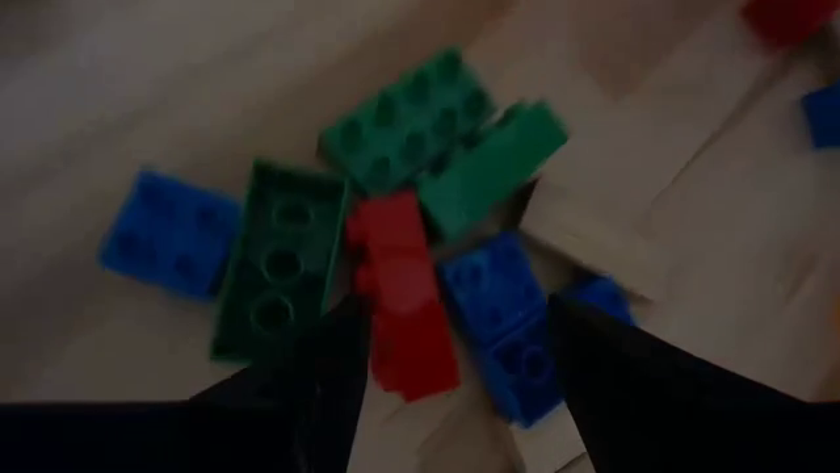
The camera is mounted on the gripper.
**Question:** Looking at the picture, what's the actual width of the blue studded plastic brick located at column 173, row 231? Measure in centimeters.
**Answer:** 3.3 cm

